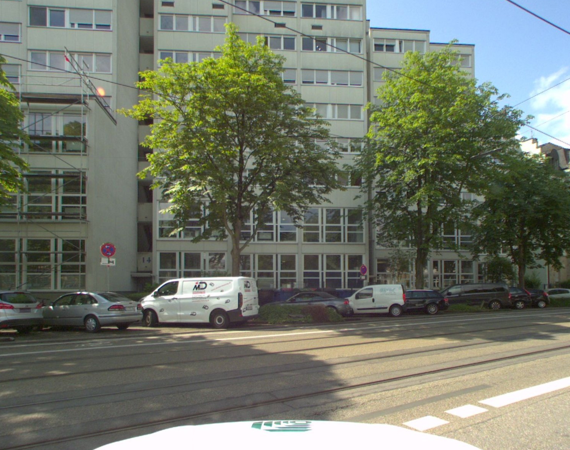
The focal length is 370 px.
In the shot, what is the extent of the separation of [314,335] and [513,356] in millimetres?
4906

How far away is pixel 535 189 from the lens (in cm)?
2899

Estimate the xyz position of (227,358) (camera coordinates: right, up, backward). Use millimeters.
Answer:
(-1124, -2576, -6883)

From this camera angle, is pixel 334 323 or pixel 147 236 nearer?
pixel 334 323

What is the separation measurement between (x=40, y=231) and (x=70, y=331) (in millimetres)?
10209

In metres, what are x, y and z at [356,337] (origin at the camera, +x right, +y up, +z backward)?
(1.95, -3.06, -9.89)

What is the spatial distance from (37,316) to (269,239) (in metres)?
19.6

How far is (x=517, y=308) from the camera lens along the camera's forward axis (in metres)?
23.4

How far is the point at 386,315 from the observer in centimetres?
1873

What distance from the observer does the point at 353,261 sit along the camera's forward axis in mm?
33538

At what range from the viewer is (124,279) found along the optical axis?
80.2 ft

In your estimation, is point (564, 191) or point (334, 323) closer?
point (334, 323)

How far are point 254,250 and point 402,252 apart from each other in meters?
14.2

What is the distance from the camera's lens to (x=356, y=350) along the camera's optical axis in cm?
762

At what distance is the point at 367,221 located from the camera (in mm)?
30543

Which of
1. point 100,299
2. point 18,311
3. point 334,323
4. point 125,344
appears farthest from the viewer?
point 334,323

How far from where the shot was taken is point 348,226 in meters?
34.9

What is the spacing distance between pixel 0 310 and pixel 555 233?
3822cm

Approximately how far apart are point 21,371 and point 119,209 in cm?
1993

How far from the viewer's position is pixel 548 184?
94.7 feet

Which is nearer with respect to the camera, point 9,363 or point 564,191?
point 9,363

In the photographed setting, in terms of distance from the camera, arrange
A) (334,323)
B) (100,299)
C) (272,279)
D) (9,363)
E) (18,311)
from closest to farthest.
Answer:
(9,363) → (18,311) → (100,299) → (334,323) → (272,279)

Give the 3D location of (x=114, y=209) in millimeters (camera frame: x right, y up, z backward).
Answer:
(-10790, 862, -23369)
